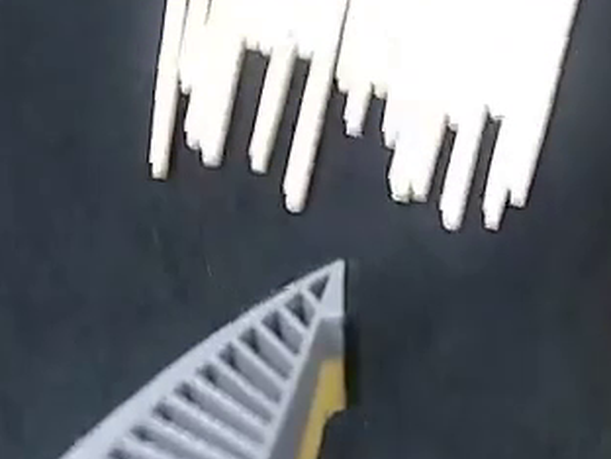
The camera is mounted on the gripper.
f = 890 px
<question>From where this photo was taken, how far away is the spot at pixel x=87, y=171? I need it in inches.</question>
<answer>10.6 inches, roughly.</answer>
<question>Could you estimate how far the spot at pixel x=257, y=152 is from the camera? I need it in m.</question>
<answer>About 0.254 meters from the camera.</answer>
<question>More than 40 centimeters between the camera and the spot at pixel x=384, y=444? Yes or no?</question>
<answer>no</answer>
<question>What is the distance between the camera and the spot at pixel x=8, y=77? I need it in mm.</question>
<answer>I'd estimate 278 millimeters.</answer>
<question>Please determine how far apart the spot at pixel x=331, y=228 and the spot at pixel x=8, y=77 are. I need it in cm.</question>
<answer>I'd say 11.1 centimeters.</answer>
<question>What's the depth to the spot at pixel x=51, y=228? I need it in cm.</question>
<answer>It's roughly 27.3 centimeters from the lens.</answer>
